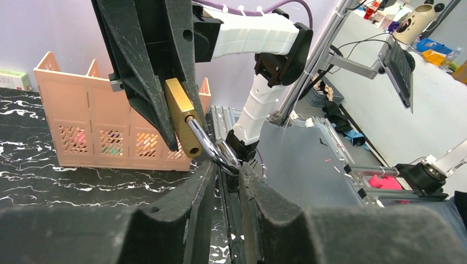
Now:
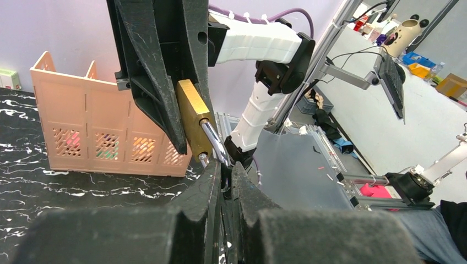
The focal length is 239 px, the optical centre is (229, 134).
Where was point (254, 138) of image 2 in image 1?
[256, 131]
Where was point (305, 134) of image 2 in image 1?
[311, 126]
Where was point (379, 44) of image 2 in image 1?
[390, 32]
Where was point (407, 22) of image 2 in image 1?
[420, 7]
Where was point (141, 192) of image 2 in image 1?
[147, 187]
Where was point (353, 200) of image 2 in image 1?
[360, 192]
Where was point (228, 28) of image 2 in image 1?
[222, 22]
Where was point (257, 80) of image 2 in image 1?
[256, 73]
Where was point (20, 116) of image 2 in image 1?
[31, 115]
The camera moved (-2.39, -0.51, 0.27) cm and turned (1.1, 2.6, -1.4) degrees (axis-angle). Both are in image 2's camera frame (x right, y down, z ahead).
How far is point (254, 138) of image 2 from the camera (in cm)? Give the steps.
Same point in image 1: (256, 131)
Lens distortion: small
Without the rotation = (256, 131) rotated by (-1.1, -2.6, 1.4) degrees = (245, 136)
Parallax in x = 245 - 254 = -9 px, too small to triangulate
Estimated depth ~ 62.3 cm
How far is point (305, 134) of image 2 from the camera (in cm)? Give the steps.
Same point in image 1: (311, 126)
Lens distortion: small
Without the rotation = (311, 126) rotated by (-1.1, -2.6, 1.4) degrees = (299, 133)
Parallax in x = 299 - 305 = -6 px, too small to triangulate
Estimated depth ~ 107.8 cm
